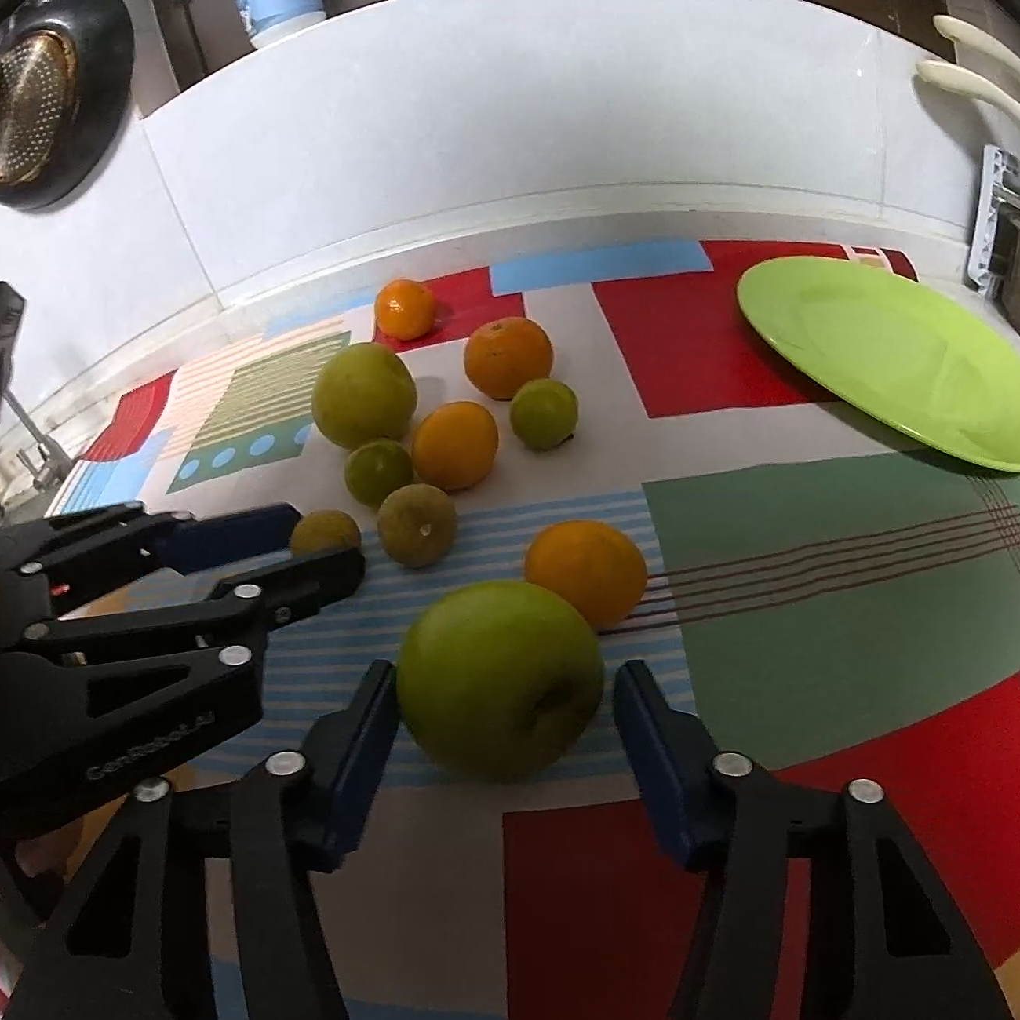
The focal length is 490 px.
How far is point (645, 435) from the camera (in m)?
0.19
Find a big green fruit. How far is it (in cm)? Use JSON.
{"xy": [501, 675], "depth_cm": 9.5}
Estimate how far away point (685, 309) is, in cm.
25.3
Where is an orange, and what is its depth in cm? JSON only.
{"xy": [585, 570], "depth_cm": 12.8}
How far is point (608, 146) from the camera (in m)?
0.25
